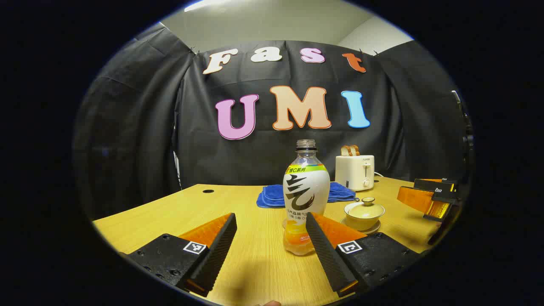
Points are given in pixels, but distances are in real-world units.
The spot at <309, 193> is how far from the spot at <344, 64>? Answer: 1.158 meters
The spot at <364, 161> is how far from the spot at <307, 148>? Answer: 0.410 meters
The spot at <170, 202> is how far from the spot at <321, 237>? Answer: 0.530 meters
